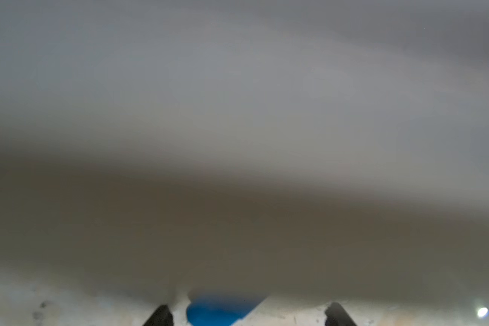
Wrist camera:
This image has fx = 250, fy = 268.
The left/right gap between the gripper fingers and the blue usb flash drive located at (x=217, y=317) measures 1.7 cm to the left.
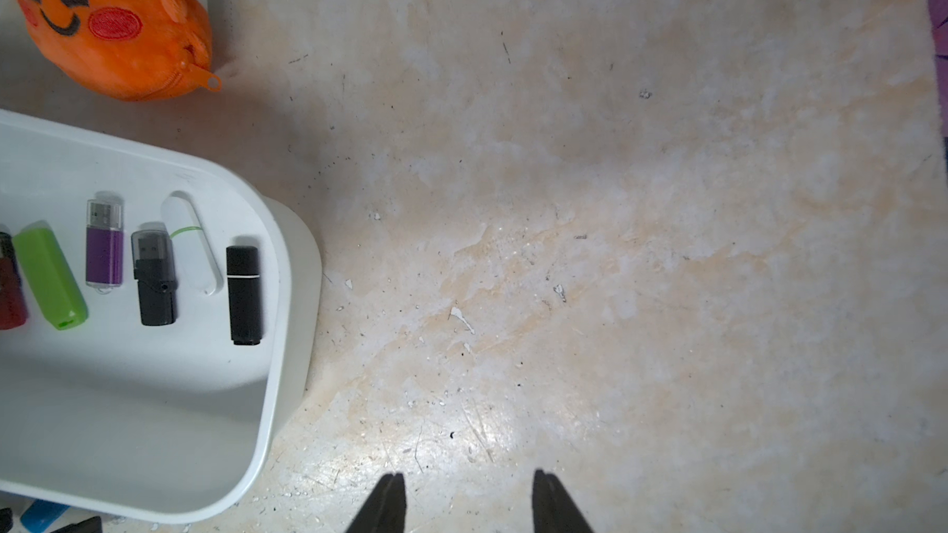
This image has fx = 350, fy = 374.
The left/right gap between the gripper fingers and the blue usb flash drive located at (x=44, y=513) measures 26.5 cm to the left.
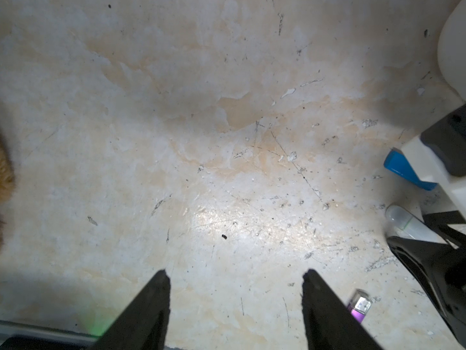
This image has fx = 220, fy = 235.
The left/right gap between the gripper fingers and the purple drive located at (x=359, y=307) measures 11.8 cm to the right.
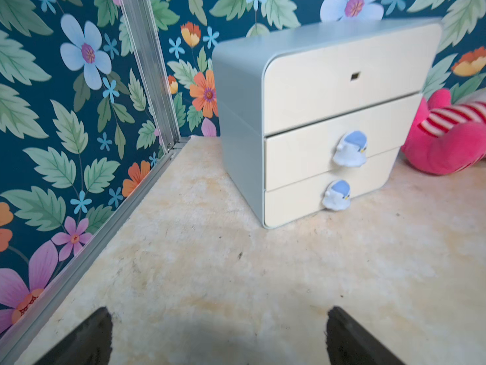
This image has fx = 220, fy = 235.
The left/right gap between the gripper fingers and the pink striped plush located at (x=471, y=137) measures 26.4 cm to the right.
